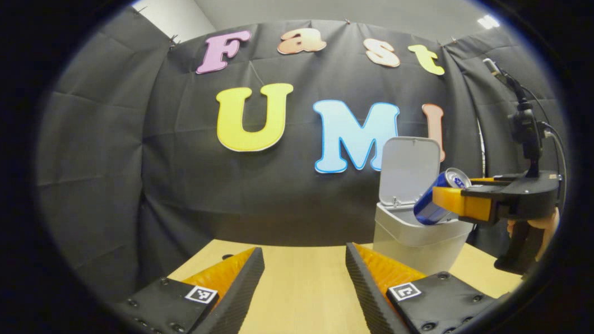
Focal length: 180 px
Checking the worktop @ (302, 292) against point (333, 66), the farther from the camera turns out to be point (333, 66).
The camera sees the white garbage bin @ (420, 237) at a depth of 25cm.
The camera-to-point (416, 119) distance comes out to 68cm.
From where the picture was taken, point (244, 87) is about 71cm away.
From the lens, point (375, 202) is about 68cm away.
